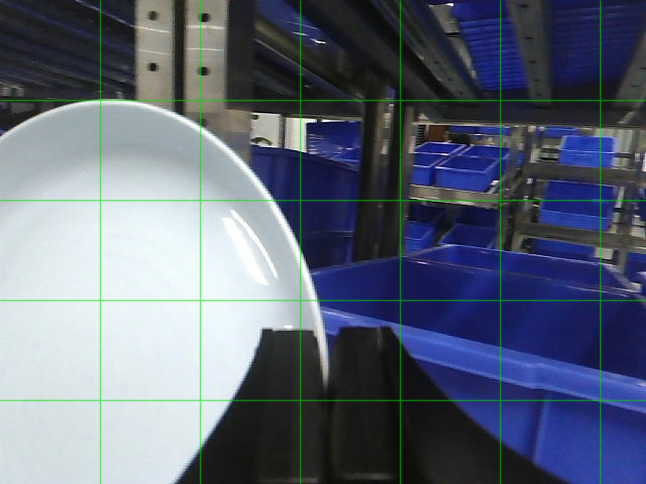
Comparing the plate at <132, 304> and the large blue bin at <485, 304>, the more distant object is the large blue bin.
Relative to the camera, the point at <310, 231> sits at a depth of 995 millimetres.
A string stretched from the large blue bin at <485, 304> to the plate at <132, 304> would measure 728 millimetres.
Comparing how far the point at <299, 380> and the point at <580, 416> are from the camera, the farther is the point at <580, 416>.
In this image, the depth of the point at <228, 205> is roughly 147 millimetres.
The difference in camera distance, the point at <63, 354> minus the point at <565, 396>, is -127 millimetres.
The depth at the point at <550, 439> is 299 millimetres.
